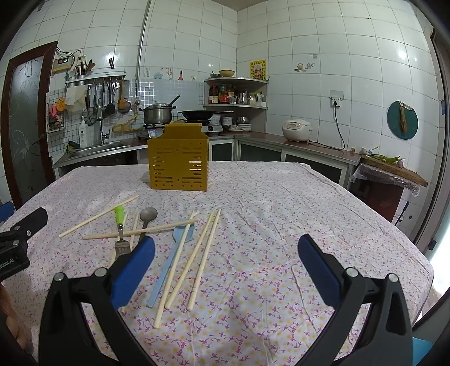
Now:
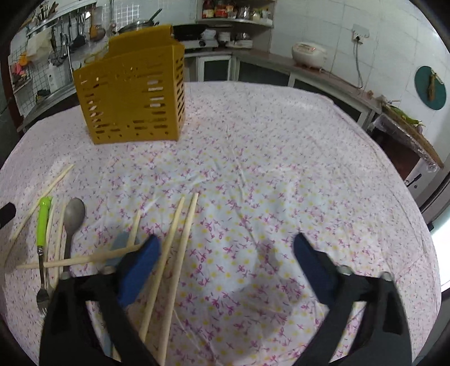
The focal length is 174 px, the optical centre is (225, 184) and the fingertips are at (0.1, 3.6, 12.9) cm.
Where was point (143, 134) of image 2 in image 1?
[186, 186]
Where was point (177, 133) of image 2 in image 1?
[206, 187]
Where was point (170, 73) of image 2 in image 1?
[205, 154]
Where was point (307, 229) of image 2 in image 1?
[276, 222]
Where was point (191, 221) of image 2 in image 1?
[218, 218]
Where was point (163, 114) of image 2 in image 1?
[200, 175]
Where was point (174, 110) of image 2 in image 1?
[206, 173]
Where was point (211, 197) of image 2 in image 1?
[227, 211]
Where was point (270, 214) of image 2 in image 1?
[256, 216]
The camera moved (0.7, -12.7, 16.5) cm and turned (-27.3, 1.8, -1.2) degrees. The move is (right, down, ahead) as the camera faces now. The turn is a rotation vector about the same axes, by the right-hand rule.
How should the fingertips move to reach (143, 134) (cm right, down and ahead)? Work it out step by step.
Same point in image 1: (186, 186)
Lens distortion: too large to triangulate
Depth: about 22.0 cm
Right of the camera: about -11.7 cm
Down from the camera: about -7.2 cm
From the fingertips = (right, down, depth) - fingertips = (-11.7, -7.2, 22.0) - (0.1, 3.6, 12.9) = (-11.8, -10.8, 9.1) cm
Is that point where the fingertips would close? no
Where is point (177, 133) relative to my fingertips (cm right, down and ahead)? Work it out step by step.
Same point in image 1: (206, 187)
Lens distortion: too large to triangulate
Depth: about 22.6 cm
Right of the camera: about -6.6 cm
Down from the camera: about -7.1 cm
From the fingertips = (right, down, depth) - fingertips = (-6.6, -7.1, 22.6) - (0.1, 3.6, 12.9) = (-6.7, -10.7, 9.7) cm
Is that point where the fingertips would close? no
